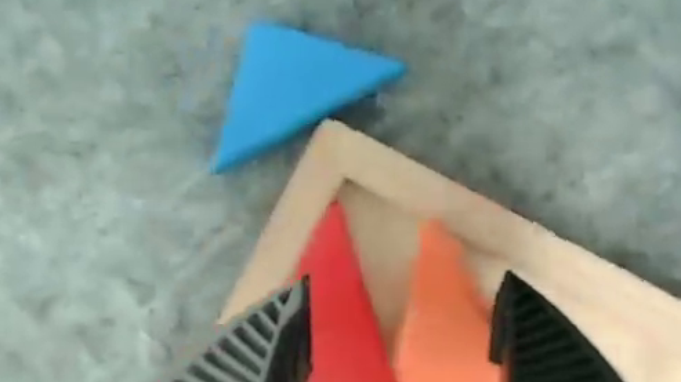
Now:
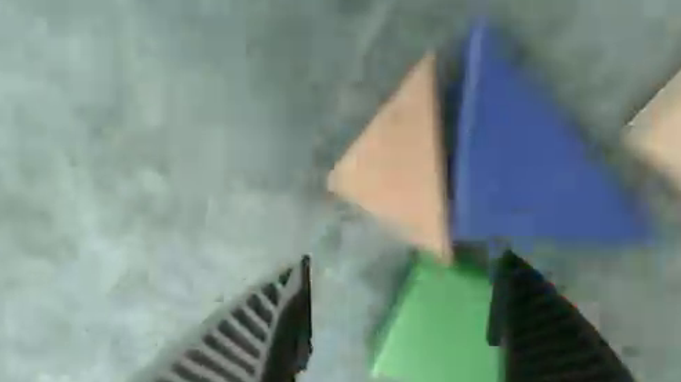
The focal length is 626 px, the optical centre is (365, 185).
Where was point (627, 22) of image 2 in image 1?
[121, 361]
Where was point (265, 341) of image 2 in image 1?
on the gripper
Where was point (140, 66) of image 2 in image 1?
out of view
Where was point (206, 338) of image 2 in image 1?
on the gripper
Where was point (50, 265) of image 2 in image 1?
out of view
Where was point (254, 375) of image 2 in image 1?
on the gripper
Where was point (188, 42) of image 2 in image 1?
out of view
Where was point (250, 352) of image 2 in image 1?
on the gripper
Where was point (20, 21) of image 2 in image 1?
out of view
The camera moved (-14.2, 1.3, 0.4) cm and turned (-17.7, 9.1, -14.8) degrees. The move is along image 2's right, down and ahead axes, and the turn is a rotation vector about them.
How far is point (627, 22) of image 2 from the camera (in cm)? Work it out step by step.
Match in image 1: (121, 361)
Lens distortion: small
Without the rotation = (121, 361) rotated by (17.7, -9.1, 14.8) degrees = (-9, 86)
Shift in x = -9 − 627 = -636 px
Pixels from centre = -9 − 365 = -374 px
Depth = (focal length × move right − pixels from centre × move ahead) / shift = (626 × (-14.2) − (-374) × 0.4) / (-636) = (-8889.2 − (-149.6)) / (-636) = -8739.6 / (-636) = 13.7 cm
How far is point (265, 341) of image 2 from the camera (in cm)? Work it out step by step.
Match in image 1: it moves with the camera, so can't triangulate
Estimated depth ≈ 10.1 cm
